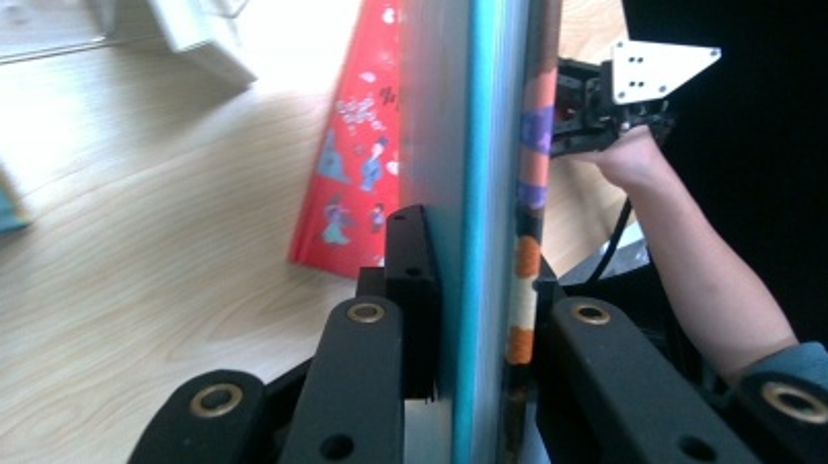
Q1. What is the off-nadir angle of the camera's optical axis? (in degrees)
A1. 36

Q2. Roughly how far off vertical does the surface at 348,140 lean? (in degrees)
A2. 89

